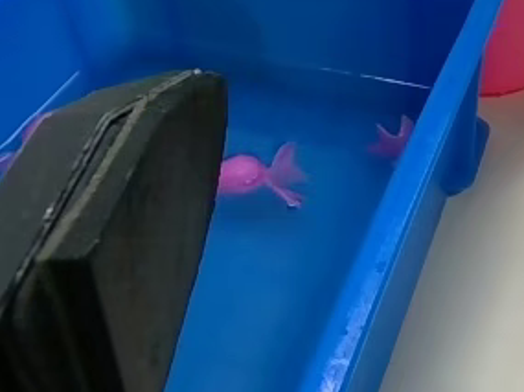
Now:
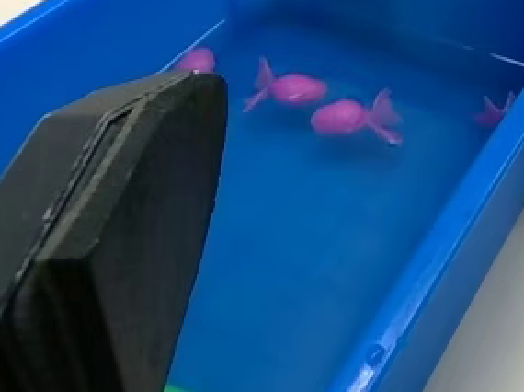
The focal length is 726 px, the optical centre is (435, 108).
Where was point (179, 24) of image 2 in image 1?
[22, 85]
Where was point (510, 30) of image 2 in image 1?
[394, 49]
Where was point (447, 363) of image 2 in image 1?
out of view
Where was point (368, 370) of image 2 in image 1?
out of view
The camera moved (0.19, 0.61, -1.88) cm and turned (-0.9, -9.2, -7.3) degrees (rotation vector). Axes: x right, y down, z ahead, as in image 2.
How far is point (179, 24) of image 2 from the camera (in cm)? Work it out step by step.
In image 1: (22, 85)
Lens distortion: too large to triangulate
Depth by eye ≈ 32.9 cm
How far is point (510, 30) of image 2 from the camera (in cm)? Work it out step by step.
In image 1: (394, 49)
Lens distortion: small
With the camera's turn undone = (394, 49) rotated by (0.9, 9.2, 7.3) degrees = (519, 40)
Parallax in y = 40 - 30 = 10 px
Pixels from centre = 40 - 108 = -68 px
Depth = (focal length × move down - pixels from centre × move ahead) / parallax = (726 × 0.61 - (-68) × (-1.88)) / 10 = (442.86 - 127.84) / 10 = 315.02 / 10 = 31.5 cm
